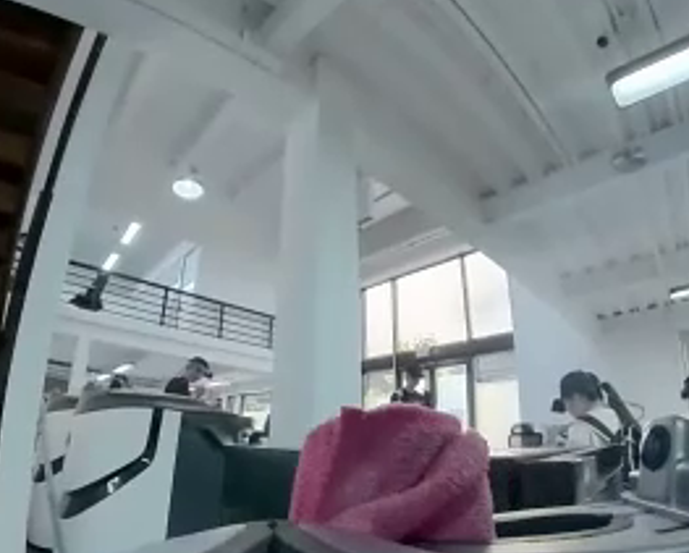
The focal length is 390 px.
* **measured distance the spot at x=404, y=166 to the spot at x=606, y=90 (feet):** 4.0
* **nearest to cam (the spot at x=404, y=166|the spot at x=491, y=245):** spot at x=404, y=166
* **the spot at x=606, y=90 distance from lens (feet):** 6.5
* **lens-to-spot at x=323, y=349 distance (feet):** 4.4
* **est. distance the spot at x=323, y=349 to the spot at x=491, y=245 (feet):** 7.0
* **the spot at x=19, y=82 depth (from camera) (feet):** 4.6
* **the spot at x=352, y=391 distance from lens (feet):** 4.5
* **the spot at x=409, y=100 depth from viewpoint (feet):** 7.1
